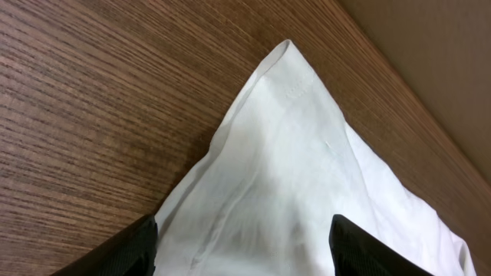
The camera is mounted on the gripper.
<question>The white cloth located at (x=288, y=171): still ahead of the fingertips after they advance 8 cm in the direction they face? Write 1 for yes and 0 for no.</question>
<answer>0</answer>
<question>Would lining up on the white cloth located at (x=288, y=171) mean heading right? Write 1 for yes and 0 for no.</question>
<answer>1</answer>
